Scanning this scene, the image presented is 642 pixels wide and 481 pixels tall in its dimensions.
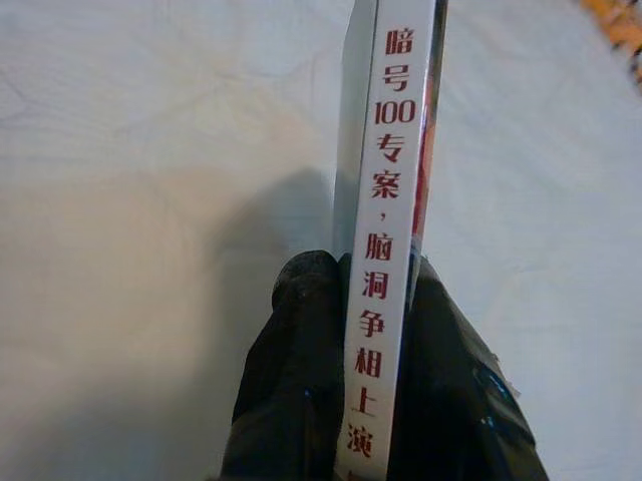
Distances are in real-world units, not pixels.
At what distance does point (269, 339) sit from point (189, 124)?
0.672ft

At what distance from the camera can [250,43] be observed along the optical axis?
29.4 cm

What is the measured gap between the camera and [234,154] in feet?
0.78

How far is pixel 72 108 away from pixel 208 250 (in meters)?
0.11

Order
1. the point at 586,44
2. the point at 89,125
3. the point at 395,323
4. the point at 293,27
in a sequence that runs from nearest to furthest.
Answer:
the point at 395,323 → the point at 89,125 → the point at 293,27 → the point at 586,44

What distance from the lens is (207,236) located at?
0.666ft

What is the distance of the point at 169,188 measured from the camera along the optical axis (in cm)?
21.1

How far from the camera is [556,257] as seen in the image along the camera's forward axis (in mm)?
304

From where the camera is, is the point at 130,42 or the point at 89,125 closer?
the point at 89,125

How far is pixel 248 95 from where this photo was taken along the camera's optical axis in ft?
0.88

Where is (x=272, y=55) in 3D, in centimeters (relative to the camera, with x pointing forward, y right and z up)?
(29.6, -3.8, 13.8)

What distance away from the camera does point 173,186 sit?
21.2 cm

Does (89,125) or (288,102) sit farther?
(288,102)

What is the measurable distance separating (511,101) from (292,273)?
38.6 centimetres

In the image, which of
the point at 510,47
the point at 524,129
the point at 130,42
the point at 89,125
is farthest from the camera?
the point at 510,47

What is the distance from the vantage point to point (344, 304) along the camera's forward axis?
7.1cm

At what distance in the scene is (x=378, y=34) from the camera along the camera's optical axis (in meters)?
0.07

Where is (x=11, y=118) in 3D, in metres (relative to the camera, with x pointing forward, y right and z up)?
(0.204, -0.157, 0.064)

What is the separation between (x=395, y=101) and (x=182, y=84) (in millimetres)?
226

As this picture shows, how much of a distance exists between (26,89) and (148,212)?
0.10 m

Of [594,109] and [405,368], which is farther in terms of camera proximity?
[594,109]

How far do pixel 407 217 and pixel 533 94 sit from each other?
42.9cm

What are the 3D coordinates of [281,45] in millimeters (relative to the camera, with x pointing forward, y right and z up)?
(305, -33, 150)
